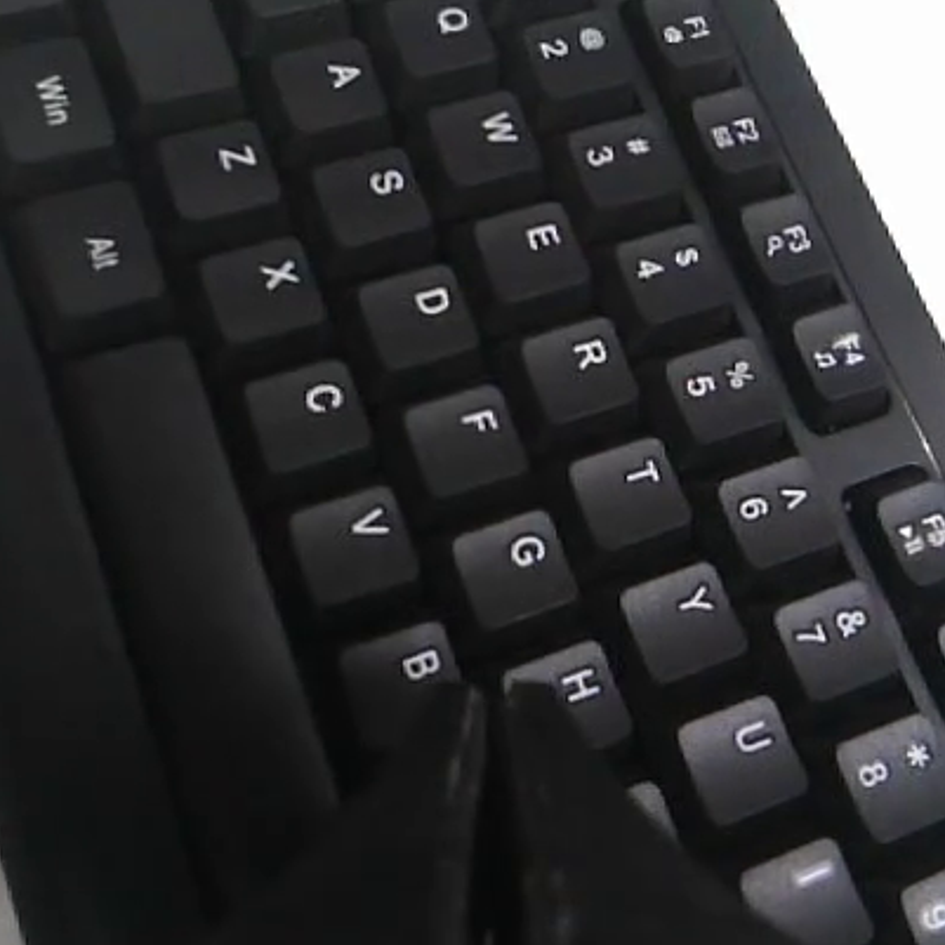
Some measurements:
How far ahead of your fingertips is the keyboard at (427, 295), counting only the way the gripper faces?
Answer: 59 mm from the fingertips.
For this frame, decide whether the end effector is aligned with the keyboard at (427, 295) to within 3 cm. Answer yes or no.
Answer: no
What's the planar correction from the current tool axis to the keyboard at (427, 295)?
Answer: The gripper should go 7 mm to the left and 45 mm up.
